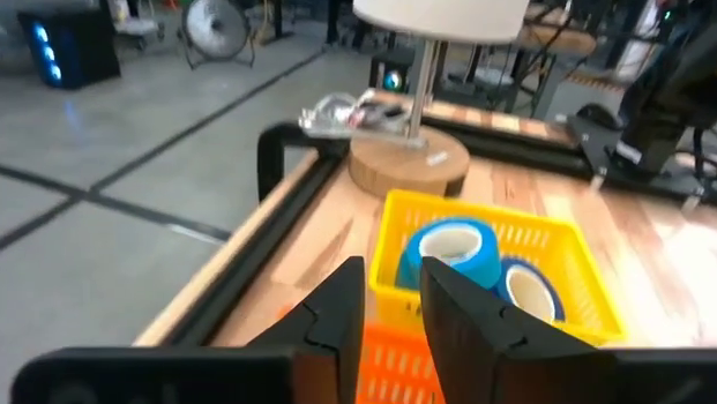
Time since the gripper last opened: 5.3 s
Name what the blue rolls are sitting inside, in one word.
Basket

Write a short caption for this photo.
Gripper over a cluttered workshop table

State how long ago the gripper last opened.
5.3 s ago

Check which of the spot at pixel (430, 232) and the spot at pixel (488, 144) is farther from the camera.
The spot at pixel (488, 144)

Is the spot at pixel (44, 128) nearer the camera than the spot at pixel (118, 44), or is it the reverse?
The spot at pixel (44, 128)

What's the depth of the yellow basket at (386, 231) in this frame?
~27 centimetres

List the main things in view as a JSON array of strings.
["yellow basket", "blue tape rolls", "orange basket", "lamp with a round wooden base", "wooden table", "black gripper fingers", "floor fan"]

